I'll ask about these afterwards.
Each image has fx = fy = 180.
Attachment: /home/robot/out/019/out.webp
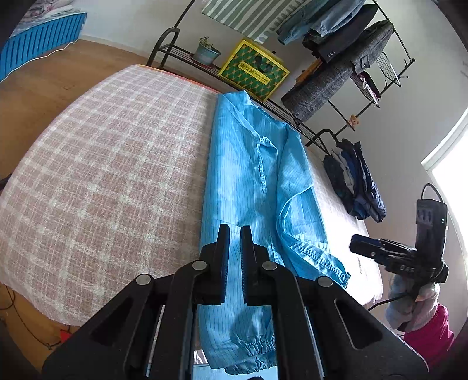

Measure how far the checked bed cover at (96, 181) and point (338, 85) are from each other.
It's about 1186 mm.
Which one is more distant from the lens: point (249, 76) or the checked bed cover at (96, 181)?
Point (249, 76).
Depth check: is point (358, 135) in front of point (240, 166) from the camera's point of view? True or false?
False
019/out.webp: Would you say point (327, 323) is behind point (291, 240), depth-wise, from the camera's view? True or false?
False
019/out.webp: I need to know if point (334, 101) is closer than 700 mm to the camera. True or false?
False
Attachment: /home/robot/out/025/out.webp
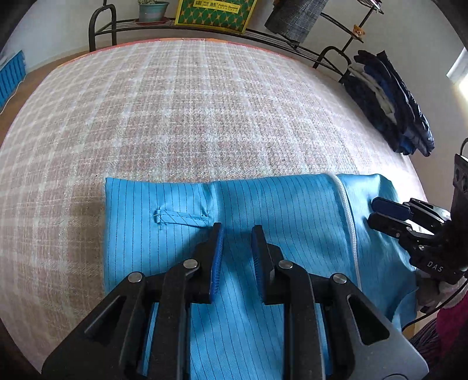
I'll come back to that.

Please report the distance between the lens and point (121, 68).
Approximately 197 mm.
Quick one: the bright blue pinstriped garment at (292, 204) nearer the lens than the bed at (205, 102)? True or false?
True
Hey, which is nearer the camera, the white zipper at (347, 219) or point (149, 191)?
Pretty sure it's point (149, 191).
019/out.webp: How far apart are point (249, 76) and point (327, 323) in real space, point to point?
Close to 1059 mm.
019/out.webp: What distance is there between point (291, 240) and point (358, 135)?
I'd say 1675 mm.
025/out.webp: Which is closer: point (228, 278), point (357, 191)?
That's point (228, 278).
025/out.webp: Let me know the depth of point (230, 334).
87 mm, roughly.
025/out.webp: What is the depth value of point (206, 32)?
609 mm from the camera.
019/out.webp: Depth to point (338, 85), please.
Close to 827 mm.
